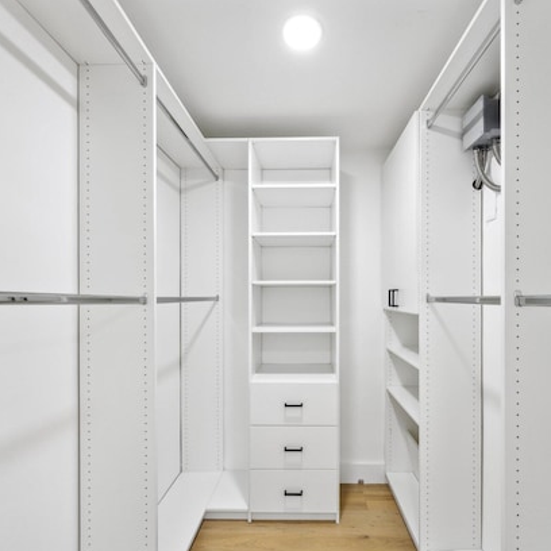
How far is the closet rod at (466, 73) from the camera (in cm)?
149.4
